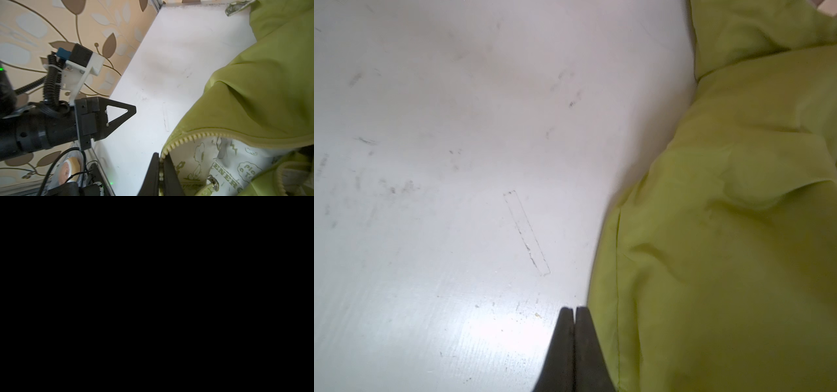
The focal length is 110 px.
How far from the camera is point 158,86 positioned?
0.400 m

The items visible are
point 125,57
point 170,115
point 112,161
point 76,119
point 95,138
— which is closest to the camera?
point 76,119

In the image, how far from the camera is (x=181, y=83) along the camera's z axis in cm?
35.8

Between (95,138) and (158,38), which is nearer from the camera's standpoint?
(95,138)

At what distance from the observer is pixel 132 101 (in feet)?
1.450

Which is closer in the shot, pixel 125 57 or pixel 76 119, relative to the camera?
pixel 76 119

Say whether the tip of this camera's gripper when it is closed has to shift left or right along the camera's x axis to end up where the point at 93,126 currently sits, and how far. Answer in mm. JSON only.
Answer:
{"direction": "left", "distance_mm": 113}

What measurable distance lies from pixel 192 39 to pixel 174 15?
0.568ft

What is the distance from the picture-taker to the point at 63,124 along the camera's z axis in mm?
168

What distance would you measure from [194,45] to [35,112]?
0.415m

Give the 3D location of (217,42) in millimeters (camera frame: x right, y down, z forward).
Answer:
(174, -153, 340)

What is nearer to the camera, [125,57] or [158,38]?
[158,38]

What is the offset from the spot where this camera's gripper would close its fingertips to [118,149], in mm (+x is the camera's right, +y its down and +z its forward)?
(-154, 135, 308)

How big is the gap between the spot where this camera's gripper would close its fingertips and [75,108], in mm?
162

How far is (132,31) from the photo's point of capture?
56.0 cm

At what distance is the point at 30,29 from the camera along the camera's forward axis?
1.103ft

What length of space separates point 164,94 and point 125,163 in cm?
25.6

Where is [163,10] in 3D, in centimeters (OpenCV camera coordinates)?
(1.4, -38.5, 53.2)

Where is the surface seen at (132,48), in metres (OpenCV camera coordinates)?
(-0.153, -0.239, 0.597)

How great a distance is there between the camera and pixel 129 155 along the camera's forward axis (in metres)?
0.371

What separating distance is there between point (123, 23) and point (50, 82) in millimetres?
465

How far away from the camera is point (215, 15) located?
376 mm

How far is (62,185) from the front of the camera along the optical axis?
31.0 centimetres

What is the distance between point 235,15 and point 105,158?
2.103ft

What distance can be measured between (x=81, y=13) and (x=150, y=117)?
1.438ft

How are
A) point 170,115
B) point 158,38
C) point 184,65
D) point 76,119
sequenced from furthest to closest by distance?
point 158,38 > point 184,65 > point 170,115 > point 76,119

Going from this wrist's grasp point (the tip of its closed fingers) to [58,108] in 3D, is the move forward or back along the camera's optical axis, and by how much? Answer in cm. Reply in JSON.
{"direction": "forward", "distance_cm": 7.2}
